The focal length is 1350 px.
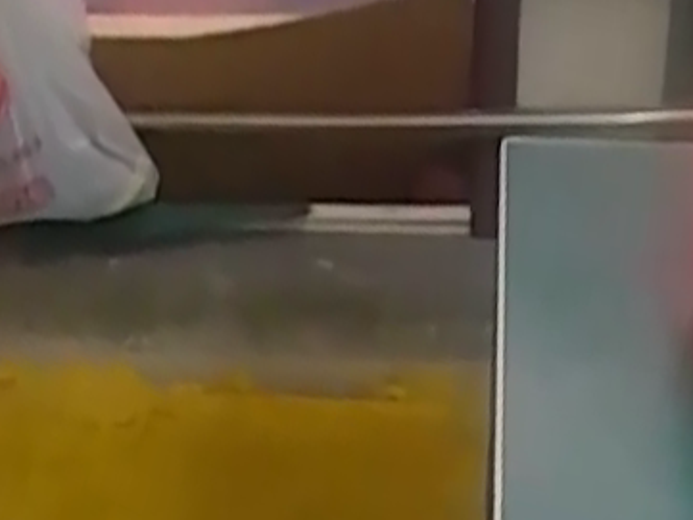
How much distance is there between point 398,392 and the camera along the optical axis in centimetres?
175.7

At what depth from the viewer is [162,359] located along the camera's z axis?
5.885 ft

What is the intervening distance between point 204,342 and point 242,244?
0.462 feet

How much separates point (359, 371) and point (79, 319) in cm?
38.2

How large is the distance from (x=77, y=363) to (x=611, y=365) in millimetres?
1341

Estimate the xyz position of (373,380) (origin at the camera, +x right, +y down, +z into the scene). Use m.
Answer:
(0.035, 0.159, 1.767)

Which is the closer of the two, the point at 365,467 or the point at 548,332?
the point at 548,332

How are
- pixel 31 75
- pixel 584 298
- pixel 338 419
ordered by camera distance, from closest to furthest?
pixel 584 298 → pixel 31 75 → pixel 338 419

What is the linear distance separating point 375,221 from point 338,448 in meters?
0.305

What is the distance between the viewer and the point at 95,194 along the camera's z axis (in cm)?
154.1

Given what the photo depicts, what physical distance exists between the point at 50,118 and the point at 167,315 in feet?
1.235

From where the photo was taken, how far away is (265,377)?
70.73 inches

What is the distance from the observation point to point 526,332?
21.03 inches

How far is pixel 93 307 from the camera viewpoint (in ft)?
5.899

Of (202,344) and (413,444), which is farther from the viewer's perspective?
(202,344)

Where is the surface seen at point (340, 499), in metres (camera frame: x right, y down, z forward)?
(-0.007, 0.289, 1.614)

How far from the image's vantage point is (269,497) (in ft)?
5.439

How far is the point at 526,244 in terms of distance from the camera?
521mm

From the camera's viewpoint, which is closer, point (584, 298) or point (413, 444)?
point (584, 298)

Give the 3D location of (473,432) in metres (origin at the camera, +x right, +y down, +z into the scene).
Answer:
(0.152, 0.207, 1.615)

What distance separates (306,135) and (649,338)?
1.251 metres

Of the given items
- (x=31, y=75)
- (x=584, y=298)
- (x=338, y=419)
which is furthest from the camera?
(x=338, y=419)

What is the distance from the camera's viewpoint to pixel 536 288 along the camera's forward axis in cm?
52.0
